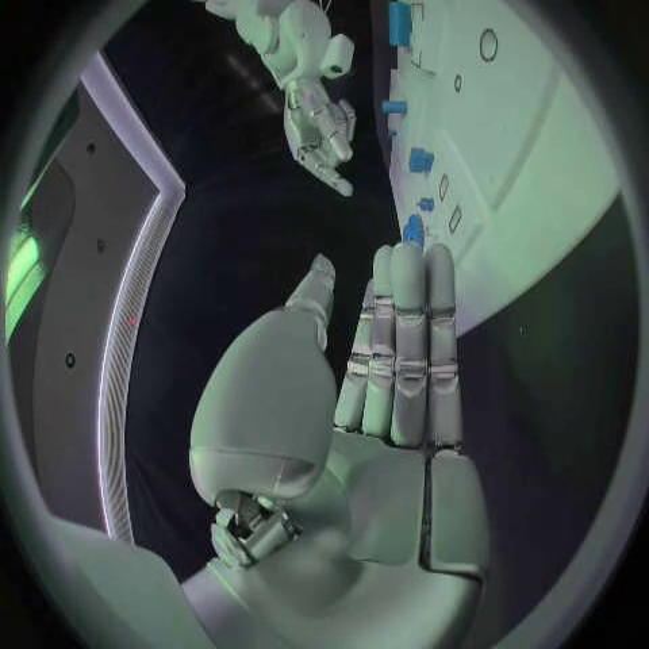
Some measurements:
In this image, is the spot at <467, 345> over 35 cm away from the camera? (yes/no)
no
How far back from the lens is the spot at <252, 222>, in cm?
Somewhere near 105.1 cm.
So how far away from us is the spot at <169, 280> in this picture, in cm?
I'd estimate 109.0 cm.
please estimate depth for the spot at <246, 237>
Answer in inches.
About 40.1 in from the camera.
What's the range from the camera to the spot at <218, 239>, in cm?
Roughly 107.8 cm from the viewpoint.
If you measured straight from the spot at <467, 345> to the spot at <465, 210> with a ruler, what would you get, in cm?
Estimated: 9.8 cm.
